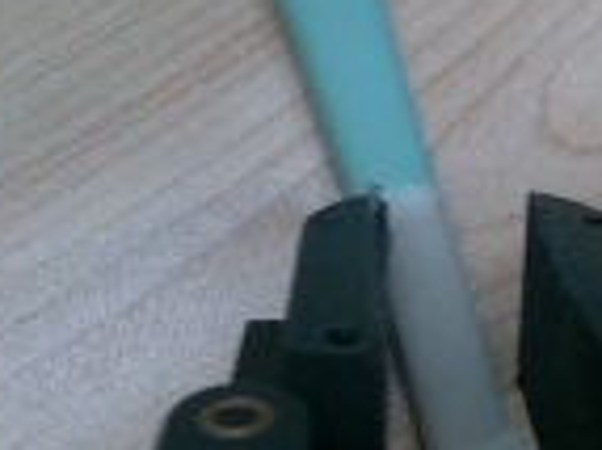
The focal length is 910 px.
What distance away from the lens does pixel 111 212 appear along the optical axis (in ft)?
0.37

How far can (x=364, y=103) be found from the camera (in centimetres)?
11.1

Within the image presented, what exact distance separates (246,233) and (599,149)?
47 mm

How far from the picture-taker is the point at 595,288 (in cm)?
7.8

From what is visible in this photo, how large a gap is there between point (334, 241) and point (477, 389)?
22 millimetres

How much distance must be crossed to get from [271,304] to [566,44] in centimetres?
5.3

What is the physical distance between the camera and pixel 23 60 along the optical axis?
4.67 inches

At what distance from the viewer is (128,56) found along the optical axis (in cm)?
11.9

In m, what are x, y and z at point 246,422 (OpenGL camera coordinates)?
(-0.004, -0.015, -0.069)

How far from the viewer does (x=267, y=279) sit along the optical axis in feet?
0.37

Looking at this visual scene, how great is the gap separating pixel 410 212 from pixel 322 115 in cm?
2.5

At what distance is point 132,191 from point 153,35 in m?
0.02

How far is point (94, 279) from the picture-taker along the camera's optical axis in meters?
0.11

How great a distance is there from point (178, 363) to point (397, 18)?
53 millimetres

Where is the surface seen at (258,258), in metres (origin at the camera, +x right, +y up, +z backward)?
(-0.005, -0.004, -0.113)

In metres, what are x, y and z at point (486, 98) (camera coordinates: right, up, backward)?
(0.025, 0.017, -0.119)

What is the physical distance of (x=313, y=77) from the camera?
4.54 inches

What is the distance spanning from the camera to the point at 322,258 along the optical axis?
0.08m
